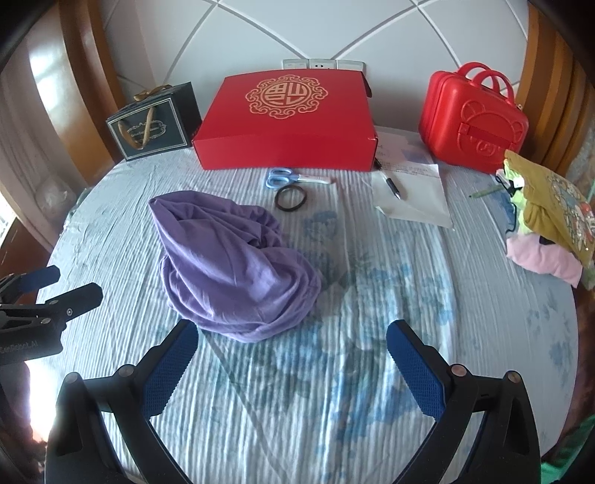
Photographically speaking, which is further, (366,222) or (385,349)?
(366,222)

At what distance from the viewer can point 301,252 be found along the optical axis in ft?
1.039

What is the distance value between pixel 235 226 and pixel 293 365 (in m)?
0.182

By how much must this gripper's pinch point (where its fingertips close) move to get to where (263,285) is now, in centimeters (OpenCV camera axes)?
(-3.4, 0.0, 12.2)

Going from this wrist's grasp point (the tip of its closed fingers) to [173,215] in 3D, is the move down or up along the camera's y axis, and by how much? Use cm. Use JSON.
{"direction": "up", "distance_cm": 8.2}

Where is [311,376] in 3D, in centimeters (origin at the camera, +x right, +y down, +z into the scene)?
(2.1, 13.7, 22.7)

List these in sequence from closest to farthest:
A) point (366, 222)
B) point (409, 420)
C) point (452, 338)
point (409, 420), point (452, 338), point (366, 222)

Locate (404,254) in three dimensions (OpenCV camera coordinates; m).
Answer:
(0.161, 0.002, 0.305)

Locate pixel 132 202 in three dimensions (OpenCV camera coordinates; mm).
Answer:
(-357, -112, 413)

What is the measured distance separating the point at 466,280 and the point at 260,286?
0.298 m

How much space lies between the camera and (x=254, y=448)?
0.594 feet

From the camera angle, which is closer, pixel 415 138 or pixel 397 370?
pixel 397 370

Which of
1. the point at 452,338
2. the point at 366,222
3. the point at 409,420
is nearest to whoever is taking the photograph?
the point at 409,420

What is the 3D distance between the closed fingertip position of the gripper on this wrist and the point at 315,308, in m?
0.149

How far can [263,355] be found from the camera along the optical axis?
0.244 metres

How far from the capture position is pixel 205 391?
219 millimetres

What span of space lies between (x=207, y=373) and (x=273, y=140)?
0.373 m

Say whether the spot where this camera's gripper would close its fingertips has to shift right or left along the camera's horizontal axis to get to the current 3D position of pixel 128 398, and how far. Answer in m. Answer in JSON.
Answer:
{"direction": "left", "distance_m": 0.055}

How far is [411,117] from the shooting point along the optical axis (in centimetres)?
66.6

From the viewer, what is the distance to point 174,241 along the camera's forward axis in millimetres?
240

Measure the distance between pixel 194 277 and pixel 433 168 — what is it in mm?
502

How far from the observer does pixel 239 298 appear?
0.251 metres

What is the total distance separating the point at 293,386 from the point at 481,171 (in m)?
0.614

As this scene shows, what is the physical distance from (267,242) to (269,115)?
248 millimetres

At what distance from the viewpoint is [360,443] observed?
6.98 inches

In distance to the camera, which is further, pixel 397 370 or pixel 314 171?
pixel 314 171

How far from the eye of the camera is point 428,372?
66mm
